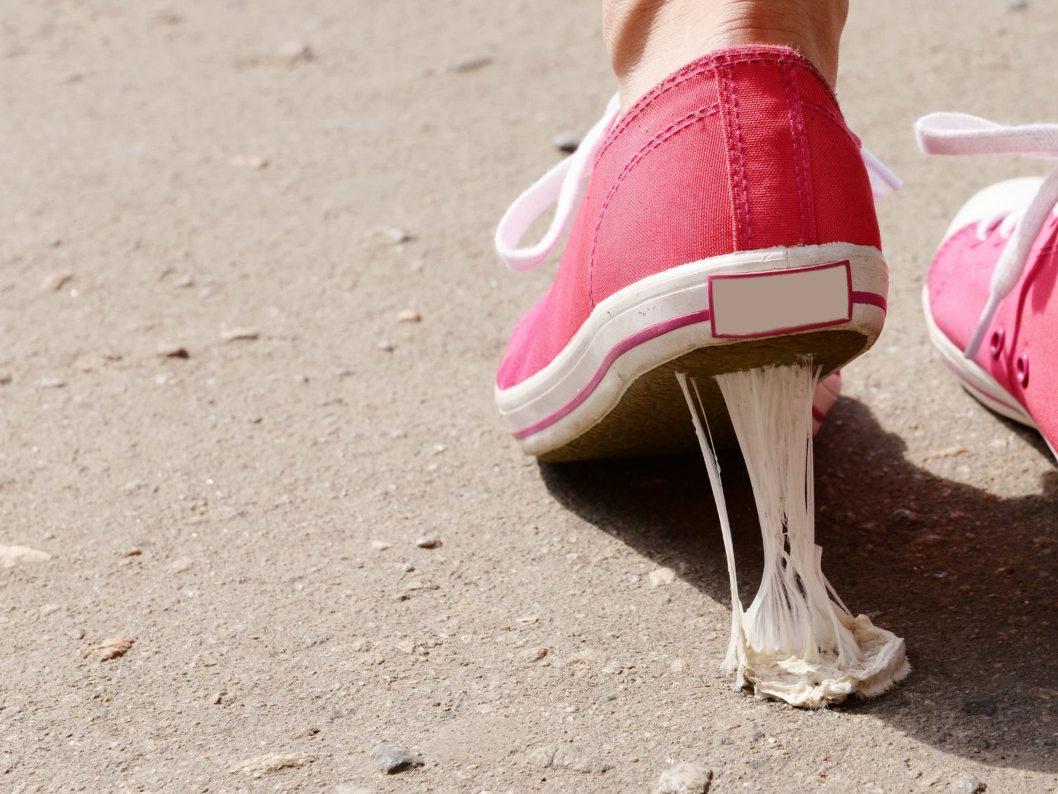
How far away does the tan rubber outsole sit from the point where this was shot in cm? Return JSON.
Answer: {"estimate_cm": 70.1}
